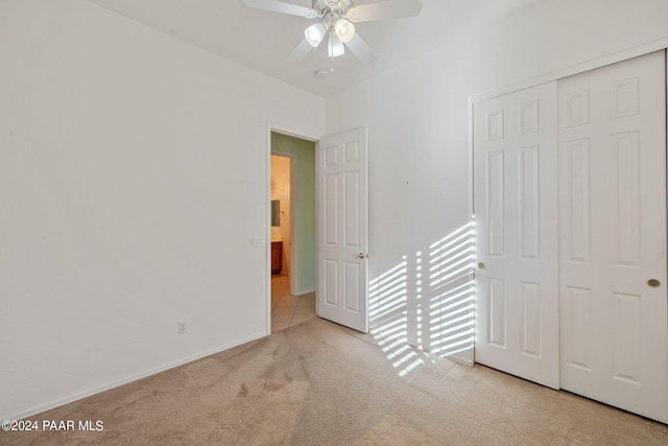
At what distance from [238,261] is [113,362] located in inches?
47.8

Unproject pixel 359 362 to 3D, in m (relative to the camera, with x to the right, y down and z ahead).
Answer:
(0.23, 1.23, 2.43)

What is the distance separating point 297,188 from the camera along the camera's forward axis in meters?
4.68

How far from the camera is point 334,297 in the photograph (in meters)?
3.37

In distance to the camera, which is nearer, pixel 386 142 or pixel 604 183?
pixel 604 183

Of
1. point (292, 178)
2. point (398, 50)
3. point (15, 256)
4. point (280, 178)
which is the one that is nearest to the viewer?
point (15, 256)

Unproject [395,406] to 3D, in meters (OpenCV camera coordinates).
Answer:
(0.41, 1.24, 1.86)

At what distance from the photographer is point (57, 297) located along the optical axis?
1.89 metres

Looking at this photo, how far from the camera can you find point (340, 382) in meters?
2.13

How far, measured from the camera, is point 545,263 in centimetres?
205

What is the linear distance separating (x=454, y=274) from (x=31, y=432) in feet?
10.2

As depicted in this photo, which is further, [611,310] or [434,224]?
[434,224]

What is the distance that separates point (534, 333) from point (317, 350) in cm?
182

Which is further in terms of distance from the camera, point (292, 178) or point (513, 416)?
point (292, 178)

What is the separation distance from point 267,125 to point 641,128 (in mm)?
2983

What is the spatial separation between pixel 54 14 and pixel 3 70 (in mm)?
524

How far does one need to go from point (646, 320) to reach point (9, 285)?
4003mm

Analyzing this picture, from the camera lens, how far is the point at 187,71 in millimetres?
2492

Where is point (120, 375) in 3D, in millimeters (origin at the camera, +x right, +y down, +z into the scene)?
(-1650, 1178, 2133)

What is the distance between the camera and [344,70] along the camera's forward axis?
2.92 m

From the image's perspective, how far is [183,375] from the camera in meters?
2.26

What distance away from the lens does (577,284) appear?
1940 millimetres

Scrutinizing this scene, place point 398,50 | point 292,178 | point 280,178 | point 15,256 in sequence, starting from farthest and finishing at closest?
point 280,178, point 292,178, point 398,50, point 15,256
